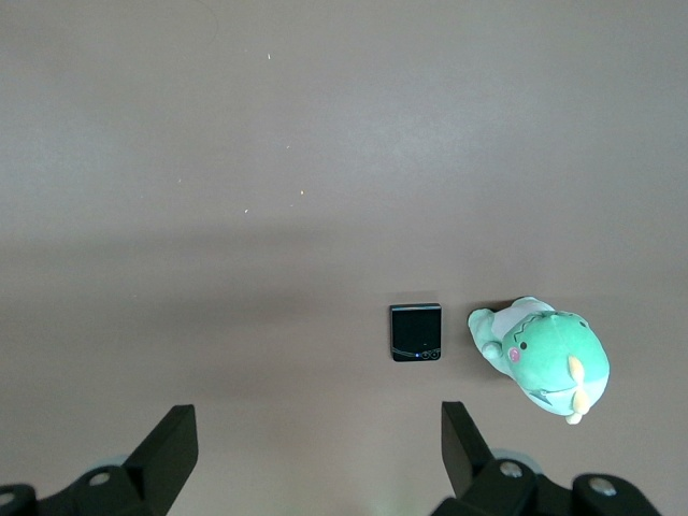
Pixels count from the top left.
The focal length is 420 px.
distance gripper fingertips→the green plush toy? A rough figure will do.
35 cm
